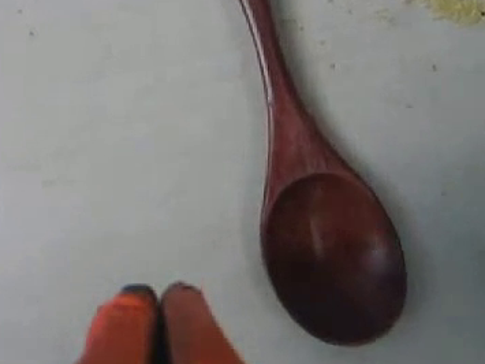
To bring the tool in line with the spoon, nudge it right.
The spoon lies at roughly 19.9 centimeters from the camera.
